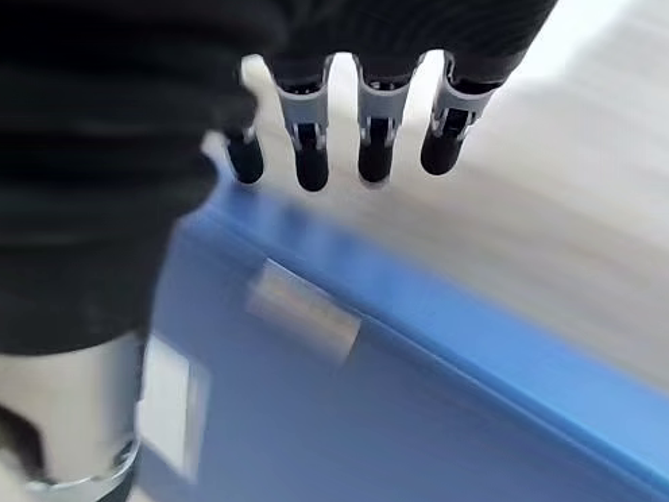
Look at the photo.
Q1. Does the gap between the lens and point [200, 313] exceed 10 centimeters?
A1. Yes

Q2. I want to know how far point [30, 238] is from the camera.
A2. Around 4.6 centimeters

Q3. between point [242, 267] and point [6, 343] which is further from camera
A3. Point [242, 267]

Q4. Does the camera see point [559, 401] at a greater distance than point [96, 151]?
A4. Yes

